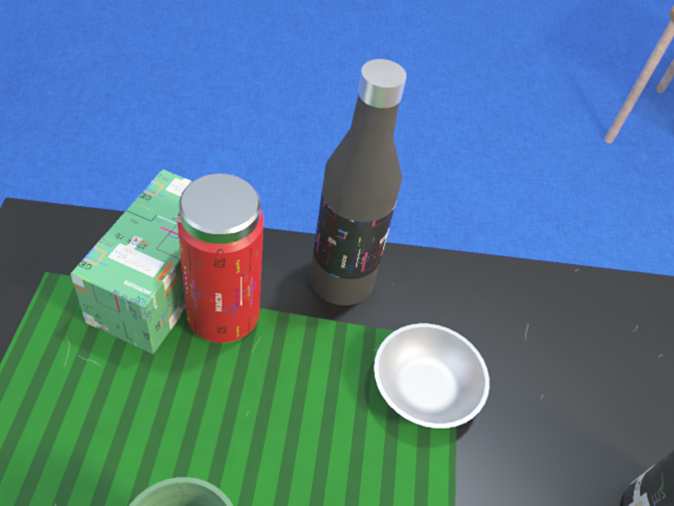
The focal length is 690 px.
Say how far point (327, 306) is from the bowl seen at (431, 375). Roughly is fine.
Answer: 11 cm
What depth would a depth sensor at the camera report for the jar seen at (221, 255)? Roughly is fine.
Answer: 48 cm
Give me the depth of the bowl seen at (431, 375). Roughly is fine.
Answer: 58 cm
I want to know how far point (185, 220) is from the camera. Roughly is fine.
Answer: 47 cm
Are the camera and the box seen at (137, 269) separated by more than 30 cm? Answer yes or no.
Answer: yes
